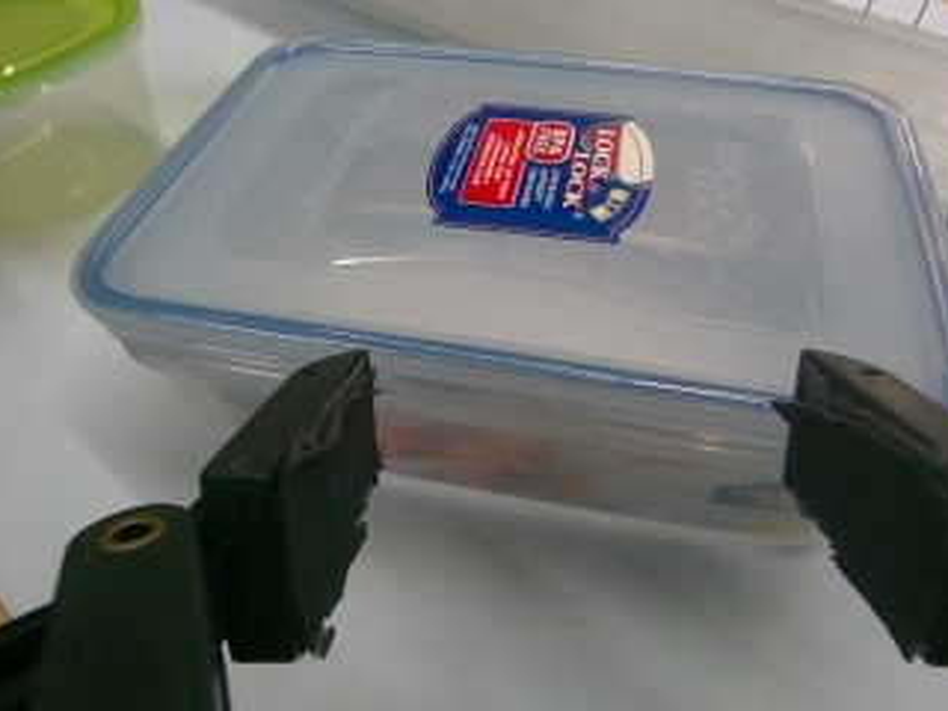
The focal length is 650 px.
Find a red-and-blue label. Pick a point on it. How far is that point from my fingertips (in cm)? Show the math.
Where the fingertips would meet: at (577, 392), depth ≈ 11.2 cm
Red-and-blue label: at (543, 170), depth ≈ 15.9 cm
Forward = object depth − fingertip depth = 15.9 − 11.2 = 4.7 cm
Right of the fingertips ≈ -0.5 cm
Down from the fingertips ≈ -5.2 cm
Total distance = √(forward² + right² + down²) = √(4.7² + (-0.5)² + (-5.2)²) = 7.0 cm
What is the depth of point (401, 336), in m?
0.130
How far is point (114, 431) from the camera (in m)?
0.196
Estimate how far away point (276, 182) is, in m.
0.162
